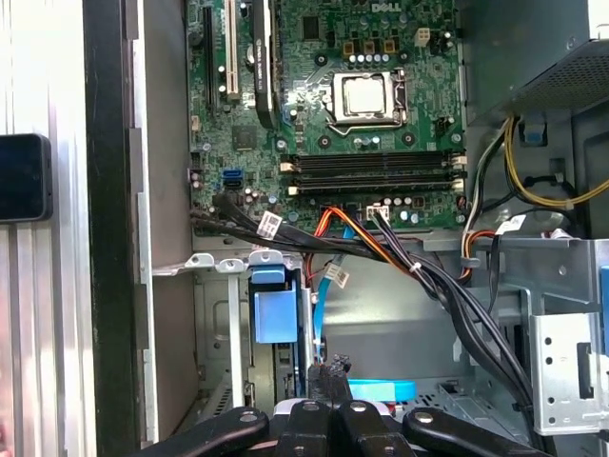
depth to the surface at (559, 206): 29.9 centimetres
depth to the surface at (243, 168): 33.5 centimetres
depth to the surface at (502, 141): 33.0 centimetres
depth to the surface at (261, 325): 19.5 centimetres
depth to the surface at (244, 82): 33.6 centimetres
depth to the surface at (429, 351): 35.3 centimetres
